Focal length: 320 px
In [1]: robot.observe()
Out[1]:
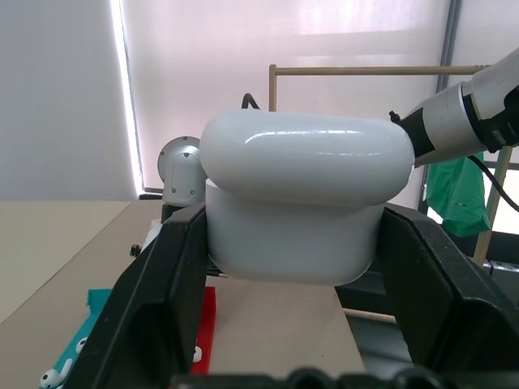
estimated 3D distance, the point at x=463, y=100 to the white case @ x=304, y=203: 28.7 cm
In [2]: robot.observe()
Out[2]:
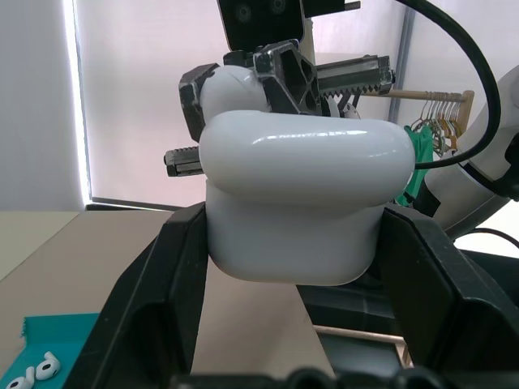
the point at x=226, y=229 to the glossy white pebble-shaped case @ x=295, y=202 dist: 2.3 cm
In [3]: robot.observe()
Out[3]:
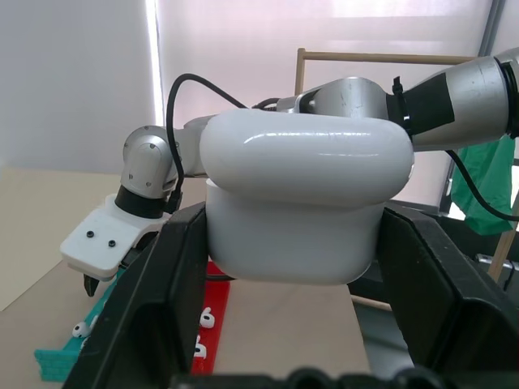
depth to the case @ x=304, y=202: 8.1 cm
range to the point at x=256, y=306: 34.1 cm
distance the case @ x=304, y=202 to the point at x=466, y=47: 136.9 cm
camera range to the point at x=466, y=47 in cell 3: 111.8 cm
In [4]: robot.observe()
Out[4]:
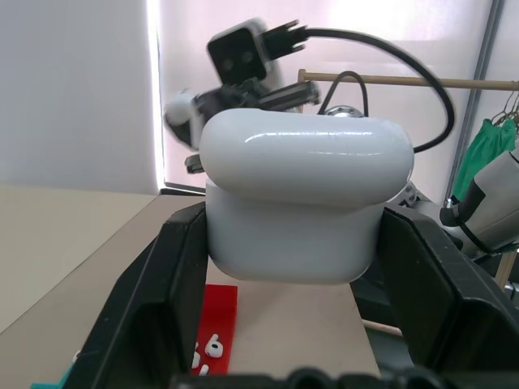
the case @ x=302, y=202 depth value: 8.2 cm
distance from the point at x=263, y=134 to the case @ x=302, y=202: 2.0 cm
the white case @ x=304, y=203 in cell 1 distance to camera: 8.0 cm
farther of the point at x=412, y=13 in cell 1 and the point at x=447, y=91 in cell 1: The point at x=412, y=13 in cell 1
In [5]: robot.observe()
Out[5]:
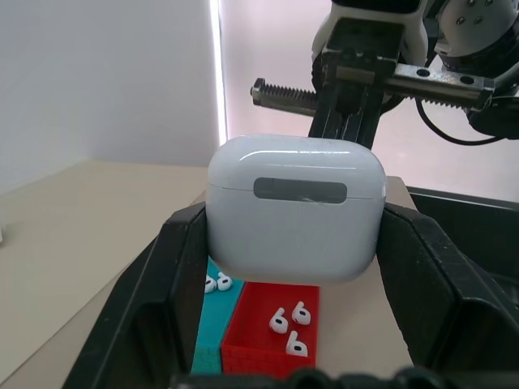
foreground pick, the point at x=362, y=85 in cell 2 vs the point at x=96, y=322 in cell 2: The point at x=96, y=322 in cell 2
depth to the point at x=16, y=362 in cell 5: 27.1 cm
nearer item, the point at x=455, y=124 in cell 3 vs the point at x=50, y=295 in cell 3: The point at x=455, y=124 in cell 3
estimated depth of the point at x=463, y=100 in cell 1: 29.0 cm
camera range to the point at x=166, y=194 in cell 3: 32.3 cm
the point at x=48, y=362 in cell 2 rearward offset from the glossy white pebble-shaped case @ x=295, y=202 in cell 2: 22.1 cm
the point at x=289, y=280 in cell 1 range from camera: 9.4 cm
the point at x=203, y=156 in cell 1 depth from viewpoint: 7.8 cm
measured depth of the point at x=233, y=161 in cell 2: 7.2 cm
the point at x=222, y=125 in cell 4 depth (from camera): 7.7 cm
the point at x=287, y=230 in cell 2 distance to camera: 8.8 cm
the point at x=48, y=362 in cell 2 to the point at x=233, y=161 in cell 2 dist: 34.2 cm
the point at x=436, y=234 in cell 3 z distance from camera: 7.4 cm
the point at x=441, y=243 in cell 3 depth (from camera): 7.0 cm
